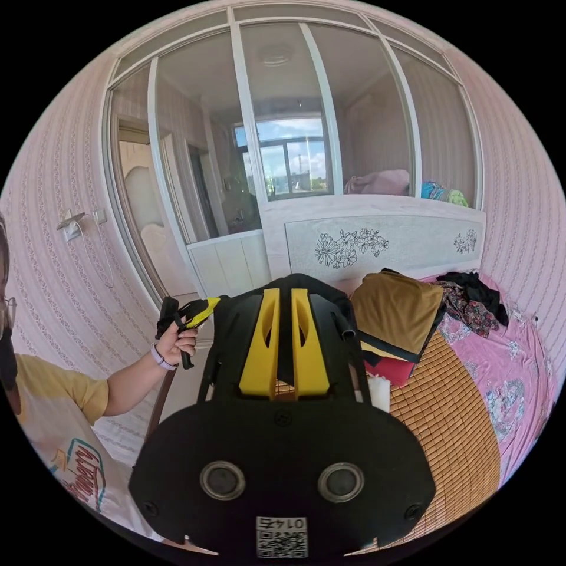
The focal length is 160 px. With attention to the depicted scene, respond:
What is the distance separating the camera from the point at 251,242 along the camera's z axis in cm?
87.0

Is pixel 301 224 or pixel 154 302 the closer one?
pixel 301 224

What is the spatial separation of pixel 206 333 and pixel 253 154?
1.417 meters

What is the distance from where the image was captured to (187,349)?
34.5cm

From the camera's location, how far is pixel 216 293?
1.026m

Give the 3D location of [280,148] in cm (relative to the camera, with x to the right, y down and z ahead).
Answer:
(-1.4, -66.1, 61.8)

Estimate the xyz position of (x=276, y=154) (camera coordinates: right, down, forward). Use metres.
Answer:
(-0.031, -0.633, 0.636)

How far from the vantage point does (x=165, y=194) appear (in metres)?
0.681

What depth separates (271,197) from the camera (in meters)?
0.745

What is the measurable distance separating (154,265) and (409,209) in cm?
182.0

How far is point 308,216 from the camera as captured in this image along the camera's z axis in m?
0.727

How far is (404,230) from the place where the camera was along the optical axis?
762 millimetres

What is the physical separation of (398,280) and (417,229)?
0.589 metres

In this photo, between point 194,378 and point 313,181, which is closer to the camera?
point 313,181

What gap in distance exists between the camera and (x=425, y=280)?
0.862m

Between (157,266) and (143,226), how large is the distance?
340 millimetres

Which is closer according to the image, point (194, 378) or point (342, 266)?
point (342, 266)

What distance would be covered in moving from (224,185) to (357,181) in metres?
0.709

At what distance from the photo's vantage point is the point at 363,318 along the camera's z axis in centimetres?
56.5

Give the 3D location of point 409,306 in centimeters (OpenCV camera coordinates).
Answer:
(40.4, 5.9, 43.8)

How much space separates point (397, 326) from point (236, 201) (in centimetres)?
92.6
